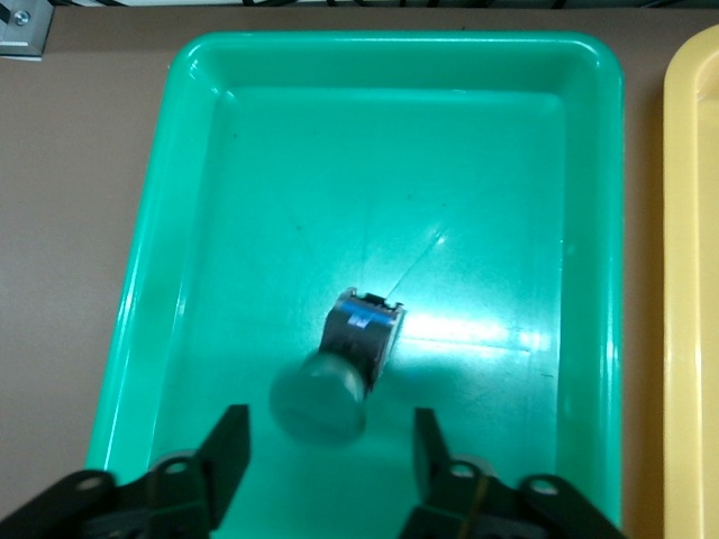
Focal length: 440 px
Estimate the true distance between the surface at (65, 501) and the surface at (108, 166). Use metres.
0.235 metres.
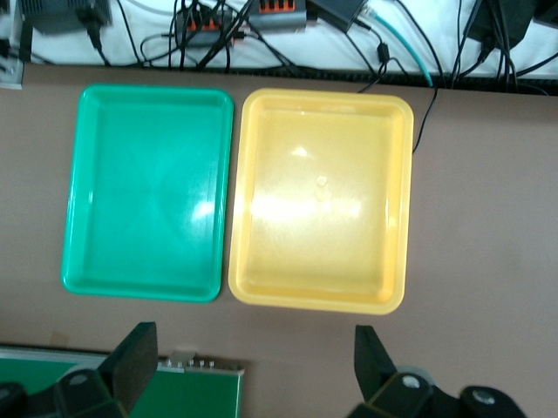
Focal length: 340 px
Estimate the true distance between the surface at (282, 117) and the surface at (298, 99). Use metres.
0.039 metres.
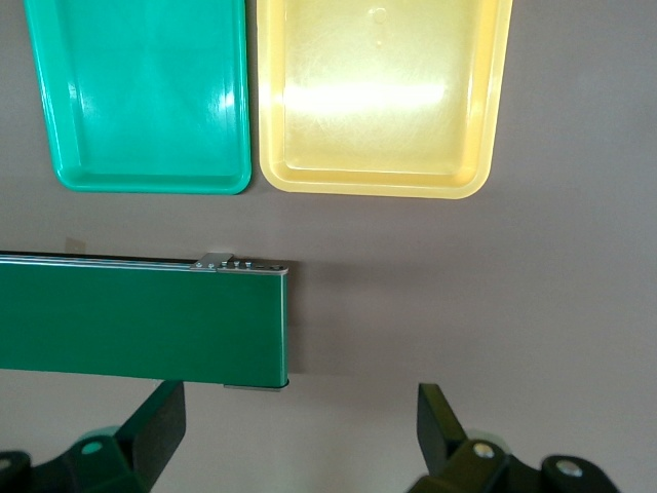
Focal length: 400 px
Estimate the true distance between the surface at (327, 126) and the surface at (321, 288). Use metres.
0.206 metres.
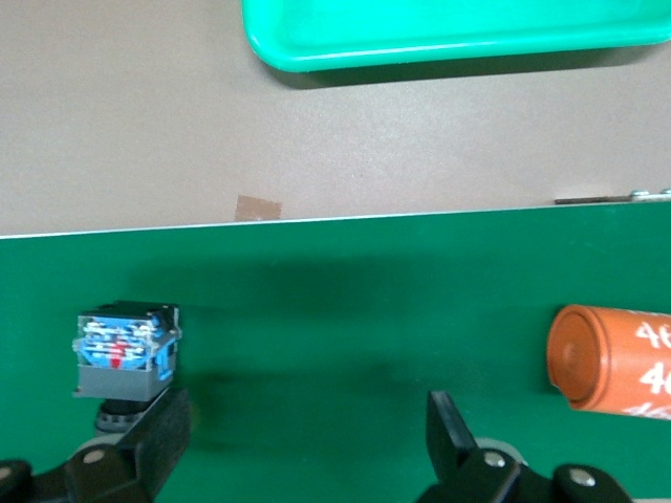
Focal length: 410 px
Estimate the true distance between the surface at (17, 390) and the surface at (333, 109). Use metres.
0.235 metres.
